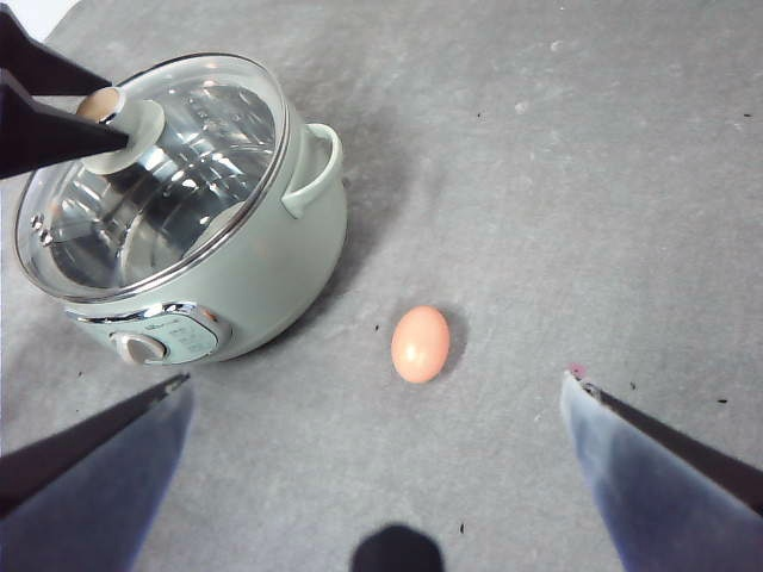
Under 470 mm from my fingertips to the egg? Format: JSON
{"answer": true}

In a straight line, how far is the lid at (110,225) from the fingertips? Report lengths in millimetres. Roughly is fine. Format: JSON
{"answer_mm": 426}

